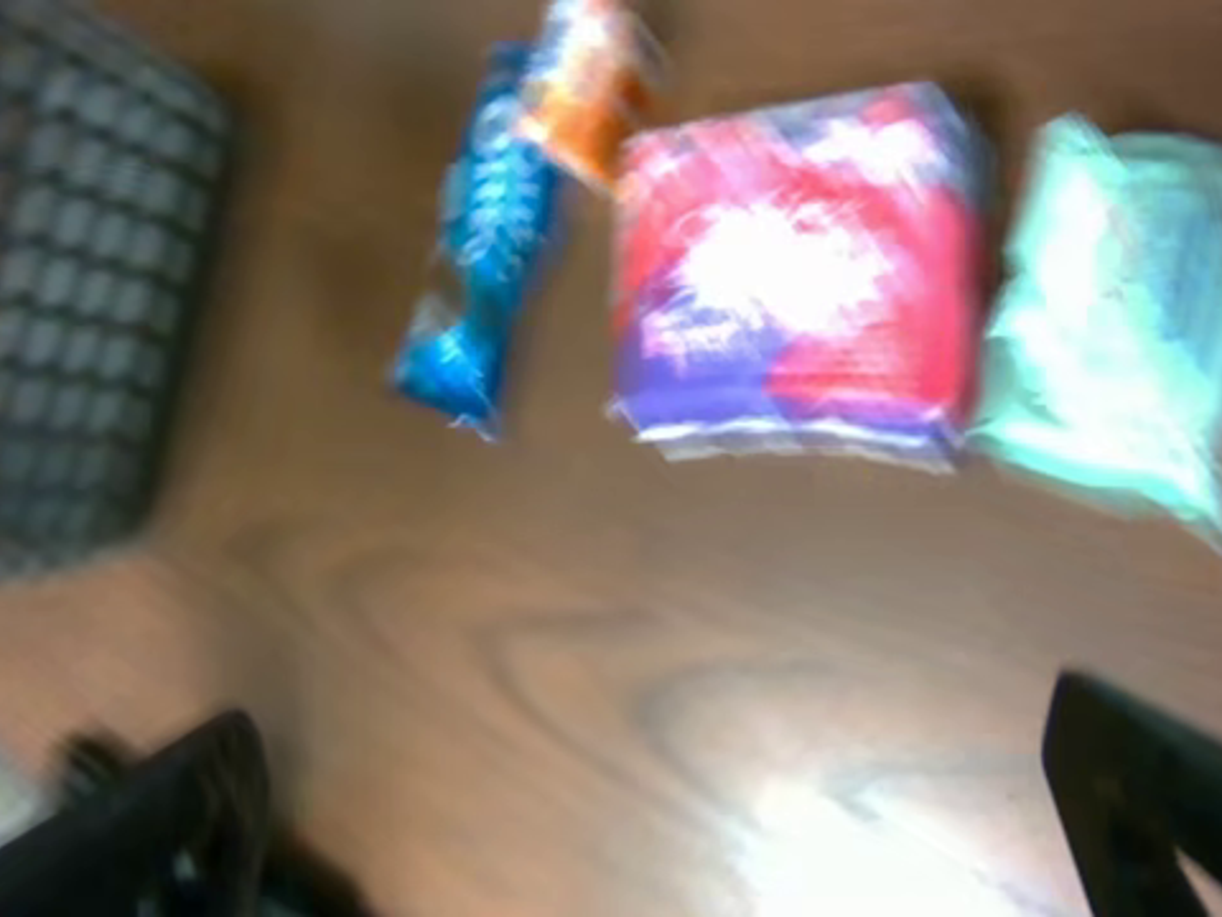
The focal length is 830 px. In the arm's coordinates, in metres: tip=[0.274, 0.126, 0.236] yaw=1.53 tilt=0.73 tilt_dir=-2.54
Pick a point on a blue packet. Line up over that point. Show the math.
Blue packet: at (500, 194)
Going straight down, the gripper lands at: (945, 629)
Gap right in the picture ≈ -0.195 m
Gap up in the picture ≈ 0.203 m
Picture right, in the arm's axes = (cos(yaw), sin(yaw)) = (cos(1.53), sin(1.53)) = (0.041, 0.999)
Picture up, in the arm's axes = (-sin(yaw), cos(yaw)) = (-0.999, 0.041)
Move = gap right * picture right + gap up * picture up = -0.195 * (0.041, 0.999) + 0.203 * (-0.999, 0.041) = (-0.211, -0.186) m
Goal = tip + move = (0.274, 0.126) + (-0.211, -0.186) = (0.063, -0.060) m
Length of the move = sqrt((-0.211)^2 + (-0.186)^2) = 0.281 m
Lined up before moving (within 0.02 m)? 0.281 >= 0.02, so no
